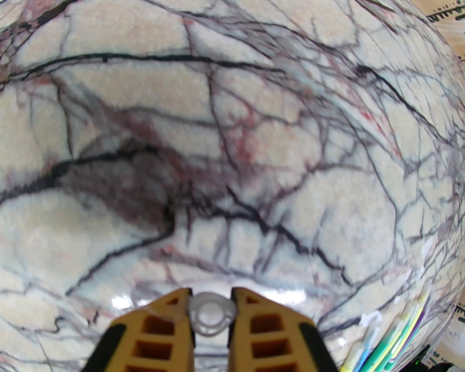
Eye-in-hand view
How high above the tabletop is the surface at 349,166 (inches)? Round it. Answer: 0 inches
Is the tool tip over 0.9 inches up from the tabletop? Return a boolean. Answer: true
